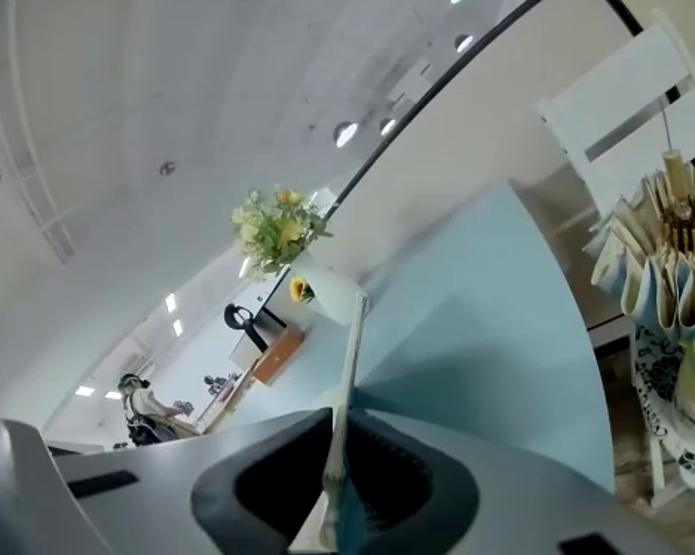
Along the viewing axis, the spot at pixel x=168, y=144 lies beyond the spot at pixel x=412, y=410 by 206.9 cm.
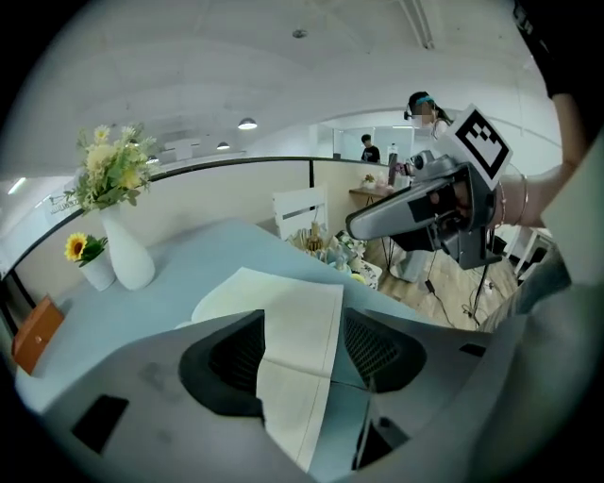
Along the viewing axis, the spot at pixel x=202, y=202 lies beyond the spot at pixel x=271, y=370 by 40.4 cm.
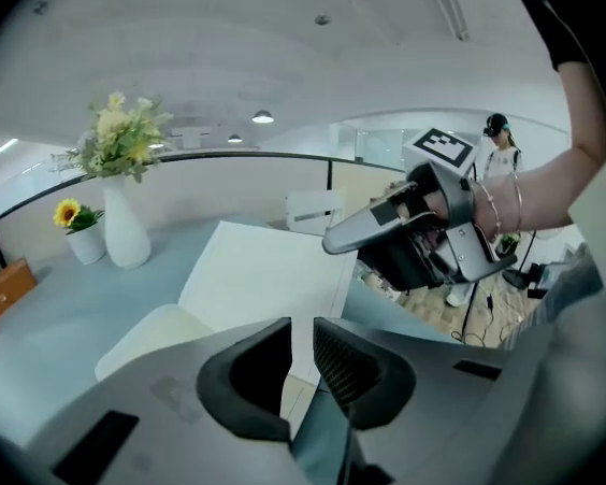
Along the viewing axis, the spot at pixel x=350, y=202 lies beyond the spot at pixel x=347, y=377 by 106.8 cm.
